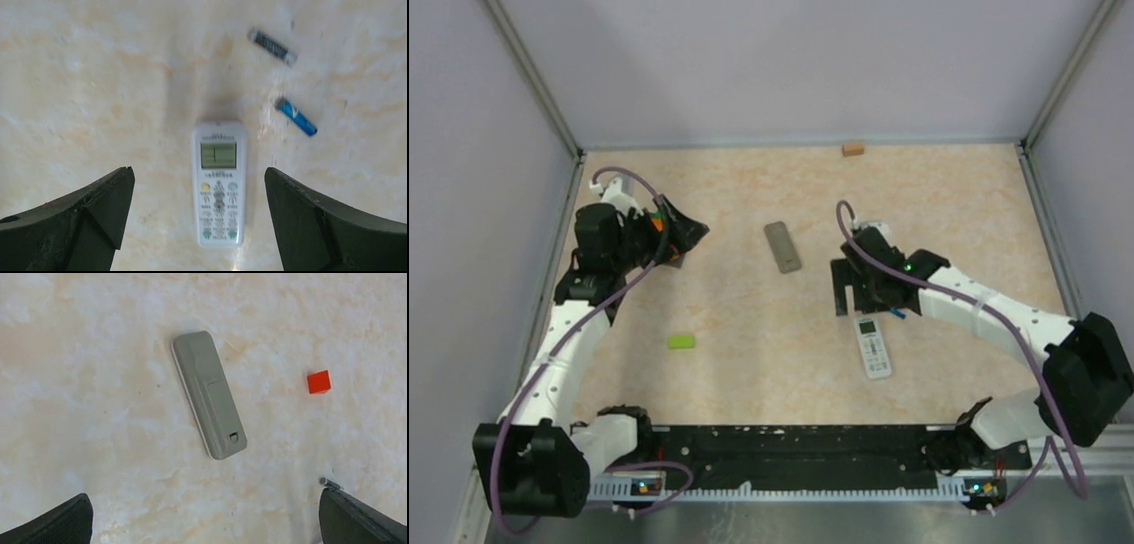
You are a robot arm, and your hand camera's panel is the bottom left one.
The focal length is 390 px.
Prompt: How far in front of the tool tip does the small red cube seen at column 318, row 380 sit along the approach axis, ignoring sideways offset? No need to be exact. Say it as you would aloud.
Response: Thirty-two centimetres

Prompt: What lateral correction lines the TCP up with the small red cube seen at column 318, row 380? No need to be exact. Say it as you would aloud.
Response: Right fourteen centimetres

